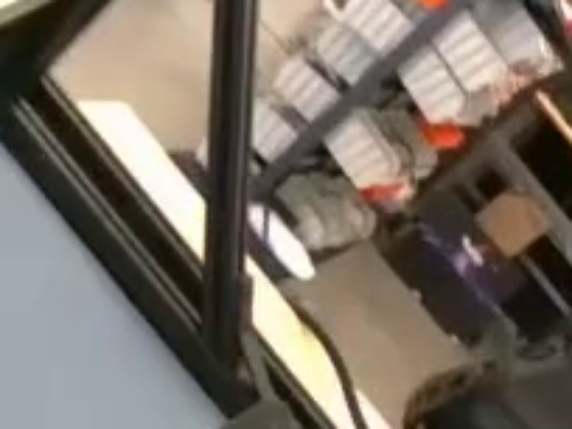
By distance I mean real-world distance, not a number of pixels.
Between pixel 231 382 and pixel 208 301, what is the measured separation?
0.05 metres

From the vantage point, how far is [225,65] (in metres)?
0.52

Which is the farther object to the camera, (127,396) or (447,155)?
(447,155)

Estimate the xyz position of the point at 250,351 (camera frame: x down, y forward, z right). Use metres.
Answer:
(0.083, 0.545, -0.019)

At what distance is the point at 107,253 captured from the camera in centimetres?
55.7

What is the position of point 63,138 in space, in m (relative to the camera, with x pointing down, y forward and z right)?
(-0.047, 0.604, -0.139)

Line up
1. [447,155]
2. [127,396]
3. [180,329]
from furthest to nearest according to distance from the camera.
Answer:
1. [447,155]
2. [180,329]
3. [127,396]

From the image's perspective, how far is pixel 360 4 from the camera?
2637mm

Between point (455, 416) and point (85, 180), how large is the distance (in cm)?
26.8

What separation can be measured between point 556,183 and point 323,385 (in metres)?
3.44

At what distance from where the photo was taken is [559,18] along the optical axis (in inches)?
102.71

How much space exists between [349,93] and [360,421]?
207.9 centimetres

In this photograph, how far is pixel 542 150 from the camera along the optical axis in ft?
12.61

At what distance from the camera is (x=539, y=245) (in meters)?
3.86

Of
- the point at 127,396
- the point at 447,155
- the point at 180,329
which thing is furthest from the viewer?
the point at 447,155

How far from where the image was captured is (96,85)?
284.8 centimetres

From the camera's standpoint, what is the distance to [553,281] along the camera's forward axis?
3872mm

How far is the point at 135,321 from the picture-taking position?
0.54 meters

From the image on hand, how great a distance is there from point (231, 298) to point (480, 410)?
160mm

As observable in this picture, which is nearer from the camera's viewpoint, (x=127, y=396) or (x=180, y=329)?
(x=127, y=396)

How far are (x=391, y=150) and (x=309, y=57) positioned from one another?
1.263 ft

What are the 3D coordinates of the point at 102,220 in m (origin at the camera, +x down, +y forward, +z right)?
(0.005, 0.561, -0.107)
